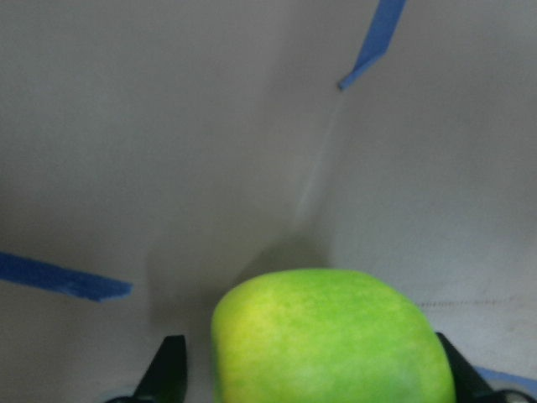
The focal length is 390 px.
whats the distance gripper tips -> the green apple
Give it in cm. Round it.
About 4 cm straight-line.
